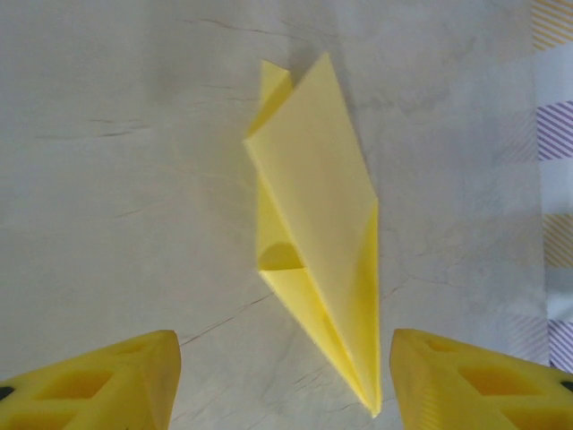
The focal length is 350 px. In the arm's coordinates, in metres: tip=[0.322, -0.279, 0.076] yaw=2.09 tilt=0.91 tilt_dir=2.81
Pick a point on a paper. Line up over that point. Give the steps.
Paper: pixel (312, 215)
Going straight down, the gripper lands at: (181, 320)
Error right in the picture: about 0.045 m
Error up in the picture: about 0.040 m
Picture right, in the arm's axes = (cos(yaw), sin(yaw)) = (cos(2.09), sin(2.09)) = (-0.496, 0.868)
Picture up, in the arm's axes = (-sin(yaw), cos(yaw)) = (-0.868, -0.496)
Move = error right * picture right + error up * picture up = 0.045 * (-0.496, 0.868) + 0.040 * (-0.868, -0.496) = (-0.057, 0.019) m
New position = tip + move = (0.322, -0.279) + (-0.057, 0.019) = (0.265, -0.260) m
Length of the move = sqrt((-0.057)^2 + 0.019^2) = 0.060 m
Already lined up (within 0.02 m)? 0.060 >= 0.02, so no
